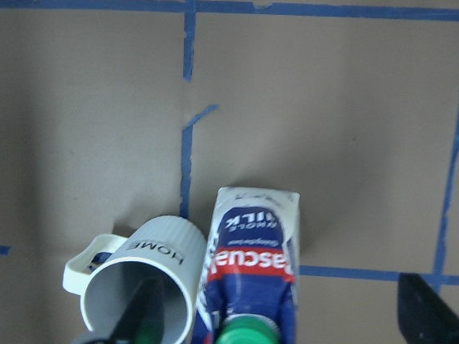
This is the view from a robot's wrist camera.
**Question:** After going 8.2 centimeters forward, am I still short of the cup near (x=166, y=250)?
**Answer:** yes

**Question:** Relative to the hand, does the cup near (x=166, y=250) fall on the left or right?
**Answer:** Left.

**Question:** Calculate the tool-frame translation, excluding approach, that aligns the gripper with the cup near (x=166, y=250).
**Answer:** Left 7.7 centimeters, then down 3.9 centimeters.

